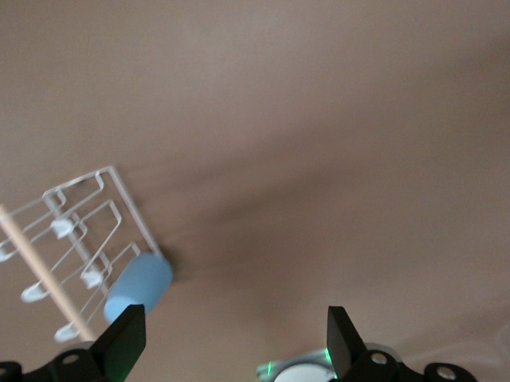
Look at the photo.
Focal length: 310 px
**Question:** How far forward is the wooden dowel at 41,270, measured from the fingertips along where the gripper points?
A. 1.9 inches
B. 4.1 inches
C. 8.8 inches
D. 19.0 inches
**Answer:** C

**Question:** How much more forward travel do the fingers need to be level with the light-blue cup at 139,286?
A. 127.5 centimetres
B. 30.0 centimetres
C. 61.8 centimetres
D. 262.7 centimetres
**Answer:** B

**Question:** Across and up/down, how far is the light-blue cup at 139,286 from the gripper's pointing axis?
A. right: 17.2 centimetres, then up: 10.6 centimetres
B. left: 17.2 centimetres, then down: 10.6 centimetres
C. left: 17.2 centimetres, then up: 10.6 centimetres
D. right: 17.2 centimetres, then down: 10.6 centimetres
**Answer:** B

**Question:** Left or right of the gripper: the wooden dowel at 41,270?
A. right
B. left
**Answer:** B

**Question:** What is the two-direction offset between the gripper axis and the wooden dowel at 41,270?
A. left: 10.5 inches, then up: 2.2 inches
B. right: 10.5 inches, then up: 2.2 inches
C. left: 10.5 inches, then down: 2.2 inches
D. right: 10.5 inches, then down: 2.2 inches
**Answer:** C

